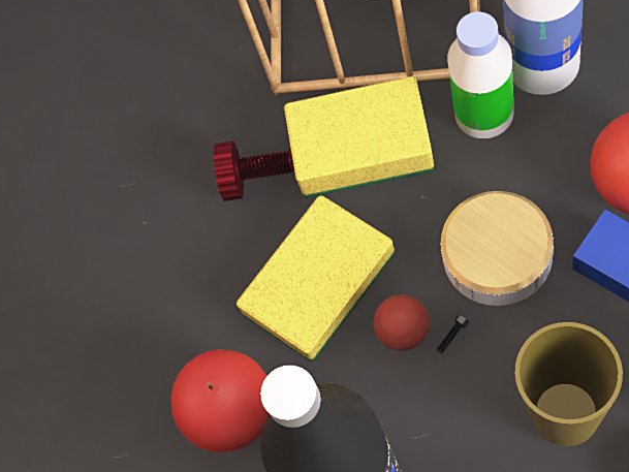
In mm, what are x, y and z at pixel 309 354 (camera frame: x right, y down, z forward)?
(-4, 91, 1018)

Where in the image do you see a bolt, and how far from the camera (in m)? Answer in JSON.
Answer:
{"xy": [245, 168], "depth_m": 1.074}

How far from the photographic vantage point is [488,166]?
1075 millimetres

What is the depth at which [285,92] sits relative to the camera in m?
1.123

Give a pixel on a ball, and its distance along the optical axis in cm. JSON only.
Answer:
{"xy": [401, 322], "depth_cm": 99.2}

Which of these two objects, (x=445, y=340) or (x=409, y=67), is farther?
(x=409, y=67)

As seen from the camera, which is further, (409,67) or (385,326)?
(409,67)

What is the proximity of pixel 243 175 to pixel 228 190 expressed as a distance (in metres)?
0.021

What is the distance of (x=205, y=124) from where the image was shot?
1.131 metres

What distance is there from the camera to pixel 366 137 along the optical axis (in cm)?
105.9

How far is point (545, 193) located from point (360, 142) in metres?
0.153

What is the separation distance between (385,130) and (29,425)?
36.8 centimetres

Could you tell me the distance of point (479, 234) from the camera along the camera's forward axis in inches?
40.01

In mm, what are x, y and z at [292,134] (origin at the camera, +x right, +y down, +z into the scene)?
(-18, -82, 1071)

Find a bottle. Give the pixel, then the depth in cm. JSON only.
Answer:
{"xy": [481, 77], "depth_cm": 99.6}

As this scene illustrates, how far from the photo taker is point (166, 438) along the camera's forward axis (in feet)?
3.382

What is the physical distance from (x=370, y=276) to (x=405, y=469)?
151 mm

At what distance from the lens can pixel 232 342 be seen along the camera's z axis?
105.2 cm

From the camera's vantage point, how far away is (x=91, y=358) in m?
1.066

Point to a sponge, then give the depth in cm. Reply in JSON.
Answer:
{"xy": [358, 137], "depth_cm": 106.0}
